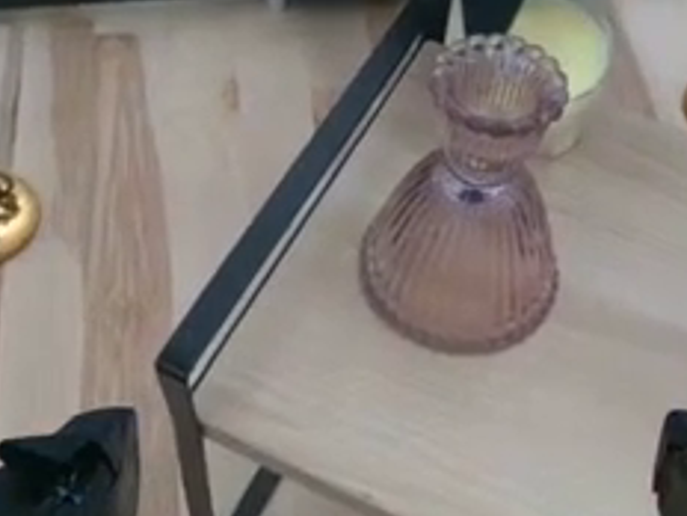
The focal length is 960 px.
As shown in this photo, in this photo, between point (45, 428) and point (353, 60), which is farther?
point (353, 60)

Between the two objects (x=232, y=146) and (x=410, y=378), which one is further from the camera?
(x=232, y=146)

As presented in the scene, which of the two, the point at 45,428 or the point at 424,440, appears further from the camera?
the point at 45,428

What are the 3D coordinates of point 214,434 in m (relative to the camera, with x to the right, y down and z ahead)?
(-0.042, 0.057, 0.306)

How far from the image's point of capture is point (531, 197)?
306 millimetres

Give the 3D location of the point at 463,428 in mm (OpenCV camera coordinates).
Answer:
(38, 54, 304)

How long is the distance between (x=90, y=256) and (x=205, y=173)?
8.4 centimetres

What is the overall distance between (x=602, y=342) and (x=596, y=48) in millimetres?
109

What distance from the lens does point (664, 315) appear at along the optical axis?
1.088 ft

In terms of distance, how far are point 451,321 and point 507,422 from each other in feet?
0.121

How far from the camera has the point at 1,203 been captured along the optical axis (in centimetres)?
53.1

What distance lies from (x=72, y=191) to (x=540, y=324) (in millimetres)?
319

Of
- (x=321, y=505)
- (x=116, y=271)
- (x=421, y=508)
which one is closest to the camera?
(x=421, y=508)

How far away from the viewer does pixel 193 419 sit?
304 mm

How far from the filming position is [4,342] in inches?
19.19

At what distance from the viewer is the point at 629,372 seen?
12.51 inches

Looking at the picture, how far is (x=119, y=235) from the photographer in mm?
529

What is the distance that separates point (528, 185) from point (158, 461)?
24.0cm

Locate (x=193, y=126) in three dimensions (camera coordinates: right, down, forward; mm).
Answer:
(-91, -79, 579)

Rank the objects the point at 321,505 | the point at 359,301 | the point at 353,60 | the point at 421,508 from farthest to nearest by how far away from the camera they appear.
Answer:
1. the point at 353,60
2. the point at 321,505
3. the point at 359,301
4. the point at 421,508

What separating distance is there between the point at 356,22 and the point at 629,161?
0.307m

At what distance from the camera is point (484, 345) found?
1.042 feet

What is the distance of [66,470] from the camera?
0.086 m
